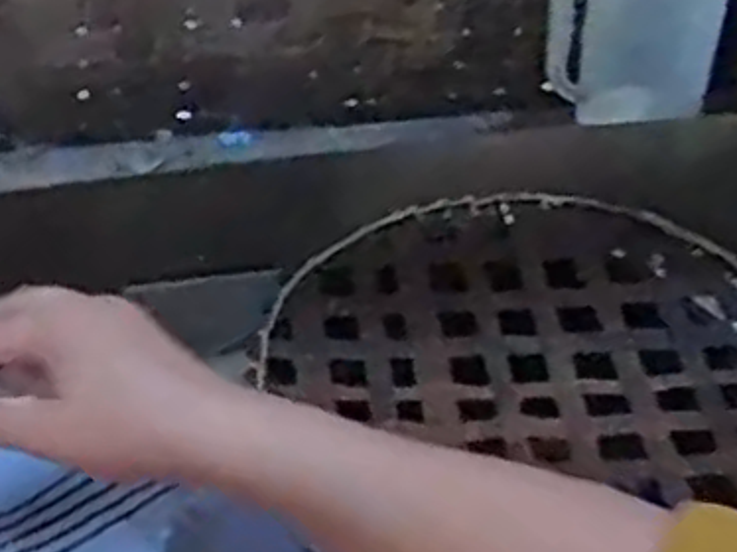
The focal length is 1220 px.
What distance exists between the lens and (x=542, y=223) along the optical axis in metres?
0.76

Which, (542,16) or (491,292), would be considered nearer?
(491,292)

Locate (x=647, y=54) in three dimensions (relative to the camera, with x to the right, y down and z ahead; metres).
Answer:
(0.225, -0.179, 1.009)

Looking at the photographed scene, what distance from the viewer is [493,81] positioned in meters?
1.02

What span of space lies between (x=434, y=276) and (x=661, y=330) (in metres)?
0.13

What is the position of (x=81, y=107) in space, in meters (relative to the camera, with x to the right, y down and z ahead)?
(-0.226, -0.132, 0.957)

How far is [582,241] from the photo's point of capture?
753 mm

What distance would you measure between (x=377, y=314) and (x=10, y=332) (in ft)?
0.87

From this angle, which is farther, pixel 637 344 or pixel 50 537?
pixel 50 537

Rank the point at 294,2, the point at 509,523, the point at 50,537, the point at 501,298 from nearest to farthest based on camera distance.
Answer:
1. the point at 509,523
2. the point at 501,298
3. the point at 50,537
4. the point at 294,2

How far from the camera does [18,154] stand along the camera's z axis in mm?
966

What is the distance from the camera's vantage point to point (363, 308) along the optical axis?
69.7cm

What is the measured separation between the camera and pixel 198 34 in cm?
94.9

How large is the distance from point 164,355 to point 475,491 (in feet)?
0.43

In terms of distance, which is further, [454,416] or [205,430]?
[454,416]

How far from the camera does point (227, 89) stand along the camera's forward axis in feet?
3.25

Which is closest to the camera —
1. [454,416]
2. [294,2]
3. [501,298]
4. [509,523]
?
[509,523]

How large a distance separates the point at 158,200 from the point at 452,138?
0.953 feet

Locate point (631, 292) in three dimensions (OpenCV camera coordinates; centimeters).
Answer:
(15.4, 1.0, 72.5)

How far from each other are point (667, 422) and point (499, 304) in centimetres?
11.8

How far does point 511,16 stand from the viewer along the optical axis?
1.00 meters

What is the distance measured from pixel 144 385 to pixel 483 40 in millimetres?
625

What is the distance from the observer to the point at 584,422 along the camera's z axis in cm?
65.3
